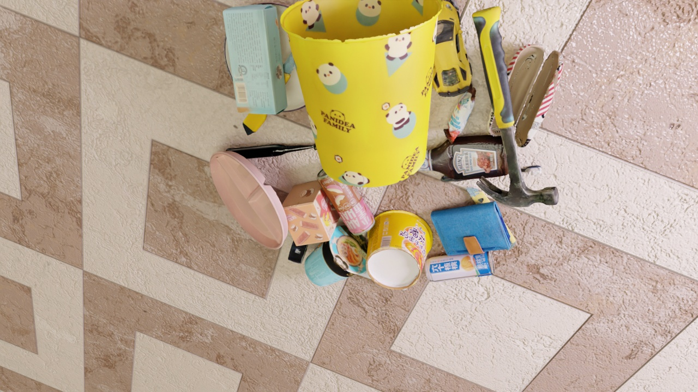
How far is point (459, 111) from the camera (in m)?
0.84
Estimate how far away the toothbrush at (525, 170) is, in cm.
92.3
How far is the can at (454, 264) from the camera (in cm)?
102.6
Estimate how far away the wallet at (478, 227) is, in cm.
97.5
